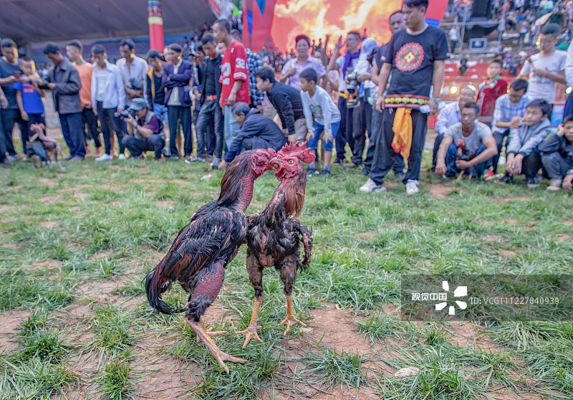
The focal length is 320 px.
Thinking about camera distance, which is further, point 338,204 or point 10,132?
point 10,132

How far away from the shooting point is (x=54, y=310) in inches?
93.8

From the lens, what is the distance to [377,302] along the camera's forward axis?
2.49 metres

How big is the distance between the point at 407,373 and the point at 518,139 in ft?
19.1

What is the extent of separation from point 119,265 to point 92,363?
3.73ft

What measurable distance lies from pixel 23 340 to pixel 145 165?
213 inches

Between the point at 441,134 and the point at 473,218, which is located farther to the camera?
the point at 441,134

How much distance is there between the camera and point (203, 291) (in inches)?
70.0

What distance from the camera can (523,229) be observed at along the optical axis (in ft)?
12.2

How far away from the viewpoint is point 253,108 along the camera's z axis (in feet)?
20.1

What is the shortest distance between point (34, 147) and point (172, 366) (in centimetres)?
681

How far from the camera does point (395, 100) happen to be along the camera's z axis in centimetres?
472

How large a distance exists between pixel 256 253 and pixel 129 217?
2.52m

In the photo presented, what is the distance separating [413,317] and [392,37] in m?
4.10

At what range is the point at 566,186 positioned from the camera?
17.8 feet

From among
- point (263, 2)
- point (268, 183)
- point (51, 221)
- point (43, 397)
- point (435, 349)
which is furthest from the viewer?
point (263, 2)

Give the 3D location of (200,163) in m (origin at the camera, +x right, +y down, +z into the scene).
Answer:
(-1.94, -0.83, 7.32)

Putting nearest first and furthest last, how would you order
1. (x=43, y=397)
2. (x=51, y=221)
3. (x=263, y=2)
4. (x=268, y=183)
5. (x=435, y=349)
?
(x=43, y=397)
(x=435, y=349)
(x=51, y=221)
(x=268, y=183)
(x=263, y=2)

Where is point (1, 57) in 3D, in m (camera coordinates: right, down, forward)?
(-6.18, -3.09, 7.02)

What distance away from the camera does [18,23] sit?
22.2m

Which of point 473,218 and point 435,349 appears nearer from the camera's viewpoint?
point 435,349

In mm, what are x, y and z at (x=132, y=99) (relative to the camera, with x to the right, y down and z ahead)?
(-3780, -2464, 7922)

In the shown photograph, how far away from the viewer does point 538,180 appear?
619 cm
